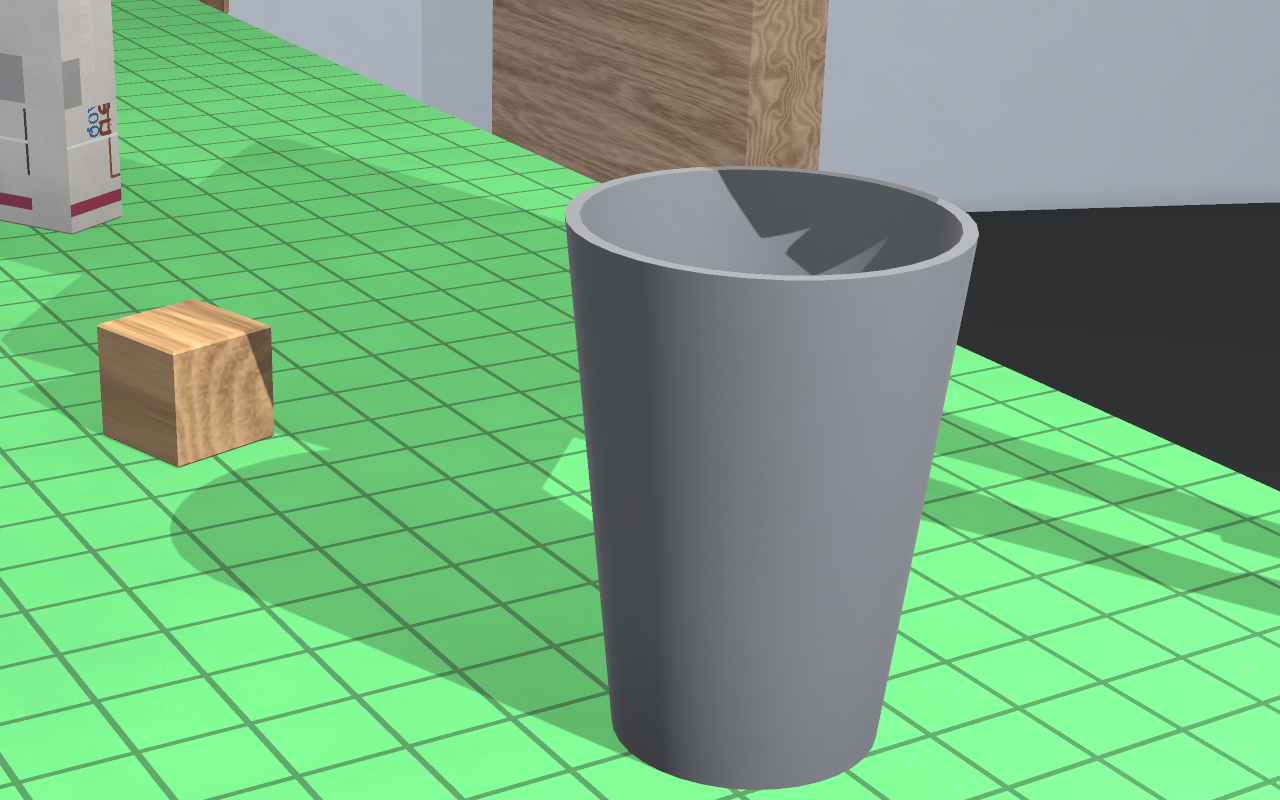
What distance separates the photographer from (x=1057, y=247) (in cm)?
391.3

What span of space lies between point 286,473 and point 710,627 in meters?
0.20

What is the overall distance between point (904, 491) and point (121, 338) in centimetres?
26.0

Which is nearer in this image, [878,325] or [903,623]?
[878,325]

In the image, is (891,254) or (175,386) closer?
(891,254)

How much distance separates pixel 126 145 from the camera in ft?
3.04

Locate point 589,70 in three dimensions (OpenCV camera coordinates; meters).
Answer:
(-0.063, -0.413, 2.737)

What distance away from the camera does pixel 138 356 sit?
1.953 feet

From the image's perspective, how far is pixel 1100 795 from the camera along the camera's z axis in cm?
44.9

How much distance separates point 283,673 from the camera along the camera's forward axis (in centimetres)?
48.8

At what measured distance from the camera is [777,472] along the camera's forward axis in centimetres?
41.4

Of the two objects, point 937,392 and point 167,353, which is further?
point 167,353

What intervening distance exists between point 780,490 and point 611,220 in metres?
0.07

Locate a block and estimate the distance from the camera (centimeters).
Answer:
(186,381), 59.0 centimeters

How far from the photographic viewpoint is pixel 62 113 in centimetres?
78.4

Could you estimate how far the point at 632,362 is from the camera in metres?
0.41

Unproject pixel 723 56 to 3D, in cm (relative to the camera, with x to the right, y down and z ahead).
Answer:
(9.5, -39.1, 248.1)

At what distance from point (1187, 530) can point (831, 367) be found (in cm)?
20.9
